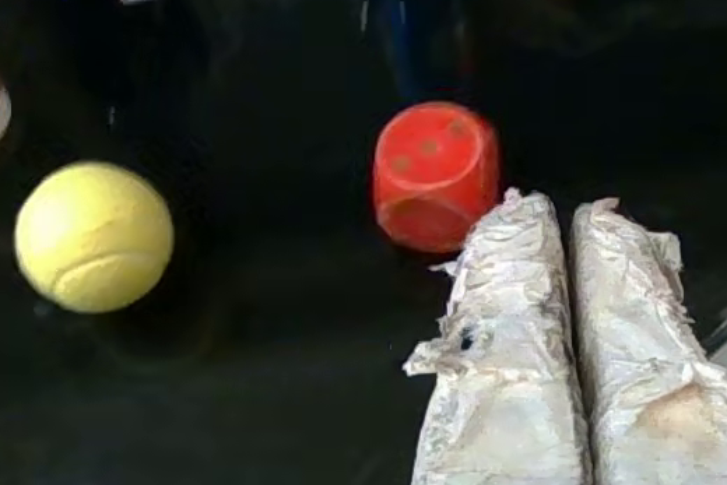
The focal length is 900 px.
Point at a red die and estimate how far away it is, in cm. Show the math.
Location: (432, 175)
Opposite edges: (429, 254), (443, 102)
Apparent span = √((443 − 429)² + (254 − 102)²) = 153 px
Physical span ≈ 6.8 cm
Distance = focal length × physical span ÷ apparent span = 900 × 6.8 ÷ 153 = 40.0 cm
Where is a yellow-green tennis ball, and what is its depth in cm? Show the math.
Location: (95, 236)
Opposite edges: (28, 197), (160, 279)
Apparent span = √((160 − 28)² + (279 − 197)²) = 155 px
Physical span ≈ 6.3 cm
Distance = focal length × physical span ÷ apparent span = 900 × 6.3 ÷ 155 = 36.6 cm
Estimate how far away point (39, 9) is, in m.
0.526
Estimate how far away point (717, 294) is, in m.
0.393
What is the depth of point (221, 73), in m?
0.487
